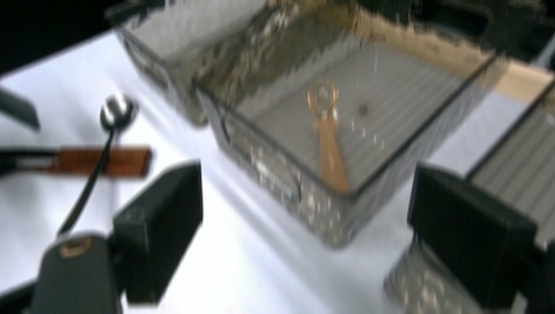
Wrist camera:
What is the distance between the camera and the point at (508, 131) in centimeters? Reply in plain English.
Roughly 15.8 centimetres from the viewpoint.

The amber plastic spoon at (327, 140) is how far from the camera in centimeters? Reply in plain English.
25.6 centimetres, roughly.

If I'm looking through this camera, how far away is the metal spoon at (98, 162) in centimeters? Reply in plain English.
Estimated at 25.8 centimetres.

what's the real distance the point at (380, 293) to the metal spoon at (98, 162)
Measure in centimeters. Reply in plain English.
~25.5 centimetres

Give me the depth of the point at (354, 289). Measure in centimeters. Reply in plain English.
That's 18.2 centimetres.

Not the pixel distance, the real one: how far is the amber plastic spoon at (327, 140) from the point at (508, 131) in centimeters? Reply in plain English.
Roughly 12.9 centimetres in a straight line.

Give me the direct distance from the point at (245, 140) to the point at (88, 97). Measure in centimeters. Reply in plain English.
Estimated: 26.4 centimetres.

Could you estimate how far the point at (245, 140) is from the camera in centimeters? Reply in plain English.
It's about 20.1 centimetres away.

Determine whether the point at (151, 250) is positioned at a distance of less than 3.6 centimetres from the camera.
no

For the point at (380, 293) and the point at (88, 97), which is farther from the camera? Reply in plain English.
The point at (88, 97) is more distant.

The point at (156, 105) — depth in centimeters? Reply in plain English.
The camera is 32.4 centimetres from the point at (156, 105).

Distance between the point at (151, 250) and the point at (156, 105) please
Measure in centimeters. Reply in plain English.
I get 29.3 centimetres.

